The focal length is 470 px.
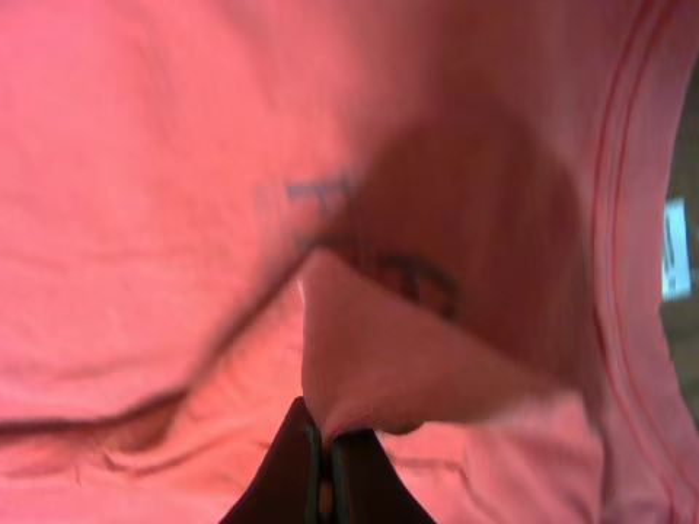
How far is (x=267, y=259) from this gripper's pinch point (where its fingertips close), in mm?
92

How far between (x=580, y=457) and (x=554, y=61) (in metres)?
0.15

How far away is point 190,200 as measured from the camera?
16.9 centimetres

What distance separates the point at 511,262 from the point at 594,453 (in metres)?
0.09

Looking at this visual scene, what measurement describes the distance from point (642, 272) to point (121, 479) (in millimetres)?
224

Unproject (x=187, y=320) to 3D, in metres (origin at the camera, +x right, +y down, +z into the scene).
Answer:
(-0.064, 0.023, 0.184)

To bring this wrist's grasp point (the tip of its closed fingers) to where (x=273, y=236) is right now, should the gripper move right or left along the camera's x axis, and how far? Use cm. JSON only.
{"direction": "left", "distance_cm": 2.2}

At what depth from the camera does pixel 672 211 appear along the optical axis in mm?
163

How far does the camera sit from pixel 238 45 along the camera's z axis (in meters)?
0.15

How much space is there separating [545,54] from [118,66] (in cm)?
13.9

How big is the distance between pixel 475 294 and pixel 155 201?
12.2 centimetres

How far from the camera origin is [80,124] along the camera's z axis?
162 mm

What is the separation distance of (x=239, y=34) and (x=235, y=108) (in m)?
0.02

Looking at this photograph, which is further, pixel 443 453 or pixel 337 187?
pixel 443 453

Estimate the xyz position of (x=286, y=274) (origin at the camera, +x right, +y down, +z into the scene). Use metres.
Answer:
(-0.024, 0.005, 0.177)

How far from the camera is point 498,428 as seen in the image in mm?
189

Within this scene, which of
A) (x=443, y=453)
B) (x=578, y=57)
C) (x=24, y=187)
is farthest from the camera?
(x=443, y=453)

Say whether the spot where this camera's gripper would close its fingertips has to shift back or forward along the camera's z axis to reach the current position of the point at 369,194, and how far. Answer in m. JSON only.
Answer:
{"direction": "forward", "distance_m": 0.072}

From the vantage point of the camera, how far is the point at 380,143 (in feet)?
0.53

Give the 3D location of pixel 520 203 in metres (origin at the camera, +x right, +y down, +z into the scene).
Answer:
(0.058, -0.020, 0.164)

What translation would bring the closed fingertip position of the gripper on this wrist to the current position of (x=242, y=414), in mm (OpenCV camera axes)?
(-38, 27, 94)

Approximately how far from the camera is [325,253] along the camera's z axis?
174mm

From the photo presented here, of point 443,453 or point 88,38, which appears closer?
point 88,38

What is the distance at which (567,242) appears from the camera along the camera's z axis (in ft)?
0.55

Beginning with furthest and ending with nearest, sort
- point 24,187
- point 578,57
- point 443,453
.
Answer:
point 443,453
point 24,187
point 578,57

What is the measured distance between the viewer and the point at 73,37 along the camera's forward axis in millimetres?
153

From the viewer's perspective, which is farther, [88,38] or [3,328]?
[3,328]
